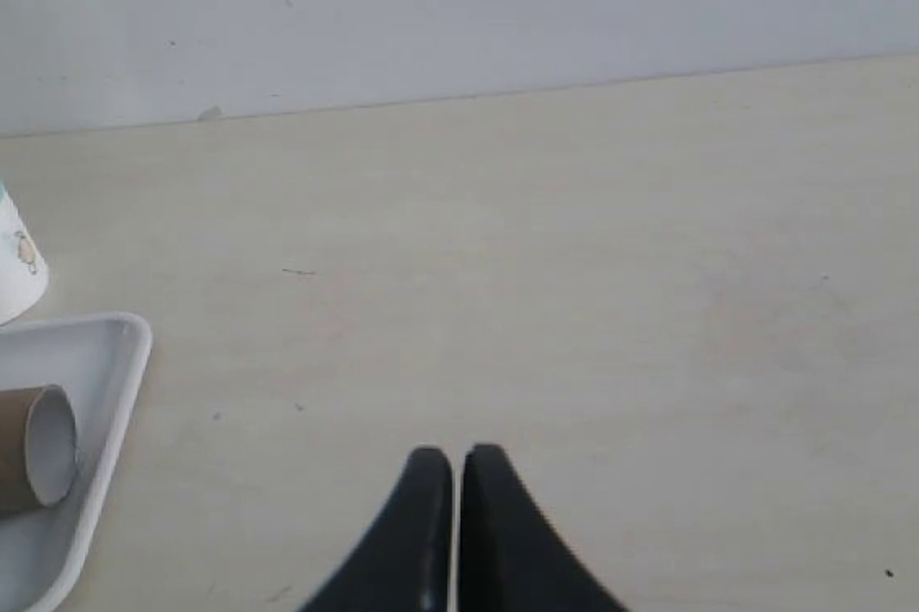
Query: Measure the sideways offset of the tube at (7, 451) from the jaws. No need to be exact.
Result: The side offset from the fingertips to the tube at (7, 451) works out to 177 mm to the left.
Query: What is the depth gap between the gripper fingertips and the tube at (7, 451), along the approach direction only? No need to be exact.
Result: The remaining forward travel before the fingers are even with the tube at (7, 451) is 178 mm.
